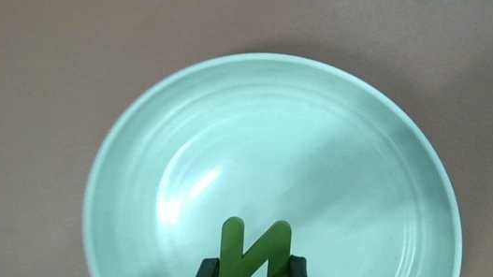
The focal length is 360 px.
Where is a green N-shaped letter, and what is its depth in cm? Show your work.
Location: (254, 257)
Opposite edges: (220, 254), (288, 260)
Size in the image = √((288 - 220)² + (260 - 254)²) = 68 px
True size ≈ 2.8 cm
Distance = focal length × true size / size in the image = 360 × 2.8 / 68 = 14.8 cm
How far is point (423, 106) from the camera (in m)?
0.182
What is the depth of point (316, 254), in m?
0.196
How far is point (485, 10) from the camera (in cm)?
17.3
